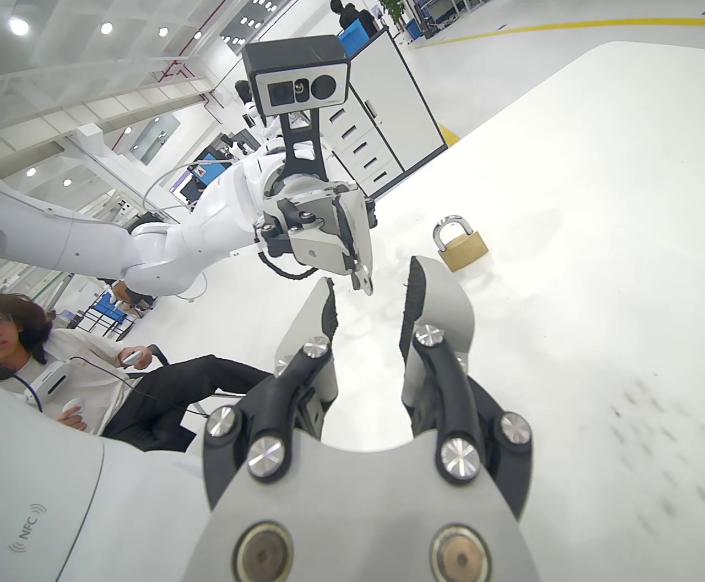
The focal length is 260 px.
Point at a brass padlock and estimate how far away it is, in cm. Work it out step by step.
Position in the image: (466, 247)
Edge pixels: (438, 251), (473, 231)
Size in the image = √((473 − 438)² + (251 − 231)²) = 40 px
Physical size ≈ 4.0 cm
Distance = focal length × physical size ÷ size in the image = 260 × 4.0 ÷ 40 = 26.0 cm
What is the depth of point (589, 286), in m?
0.19
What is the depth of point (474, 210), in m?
0.33
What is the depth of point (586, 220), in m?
0.23
